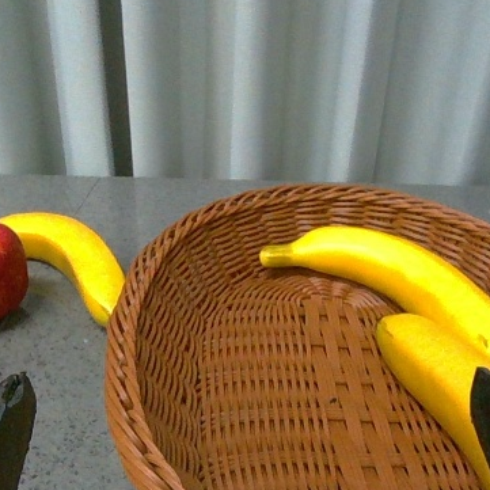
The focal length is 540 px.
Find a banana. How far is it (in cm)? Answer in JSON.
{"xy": [57, 239], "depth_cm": 42.2}
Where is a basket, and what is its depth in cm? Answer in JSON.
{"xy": [274, 445], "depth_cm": 27.6}
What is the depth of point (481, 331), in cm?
30.2
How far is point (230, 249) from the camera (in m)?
0.405
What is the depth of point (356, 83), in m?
0.572
